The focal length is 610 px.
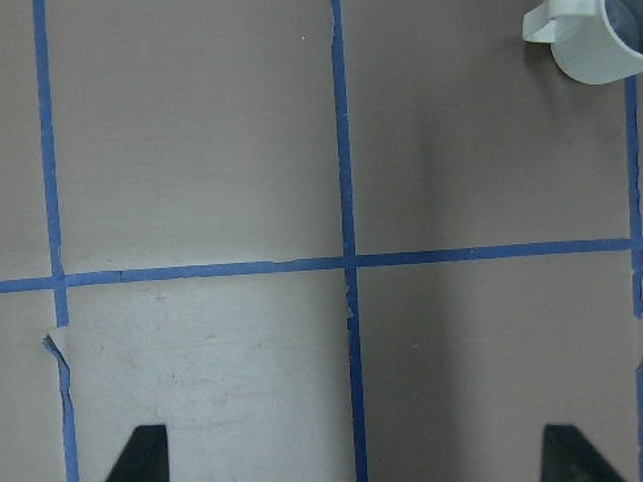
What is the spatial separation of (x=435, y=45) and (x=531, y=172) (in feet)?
0.432

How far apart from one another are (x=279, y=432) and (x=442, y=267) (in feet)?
0.637

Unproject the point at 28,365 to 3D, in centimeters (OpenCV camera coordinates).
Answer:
(-24.3, 10.3, 50.4)

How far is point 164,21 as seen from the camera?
0.490 m

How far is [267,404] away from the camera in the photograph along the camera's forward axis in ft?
1.690

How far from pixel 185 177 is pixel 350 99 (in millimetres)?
150

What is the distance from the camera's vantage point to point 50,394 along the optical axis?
50.6 centimetres

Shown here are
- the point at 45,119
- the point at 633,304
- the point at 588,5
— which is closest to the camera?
the point at 588,5

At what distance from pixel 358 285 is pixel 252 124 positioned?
0.159m

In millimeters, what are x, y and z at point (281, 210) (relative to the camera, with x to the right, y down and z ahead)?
(-33, -25, 505)

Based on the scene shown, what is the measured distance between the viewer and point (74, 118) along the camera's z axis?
1.613 ft

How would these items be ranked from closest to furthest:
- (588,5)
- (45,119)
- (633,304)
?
(588,5), (45,119), (633,304)

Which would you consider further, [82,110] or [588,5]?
[82,110]

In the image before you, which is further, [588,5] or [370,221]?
[370,221]

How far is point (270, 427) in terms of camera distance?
0.517 metres

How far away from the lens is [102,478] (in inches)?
20.20

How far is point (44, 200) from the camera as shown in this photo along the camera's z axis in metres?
0.495

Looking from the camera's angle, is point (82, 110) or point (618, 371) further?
point (618, 371)

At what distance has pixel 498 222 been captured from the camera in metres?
0.513

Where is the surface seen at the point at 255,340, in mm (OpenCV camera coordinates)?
(-55, 82, 511)

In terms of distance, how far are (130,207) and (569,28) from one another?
365 millimetres

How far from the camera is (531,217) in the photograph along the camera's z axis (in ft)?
1.687

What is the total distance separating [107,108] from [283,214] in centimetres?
16.7
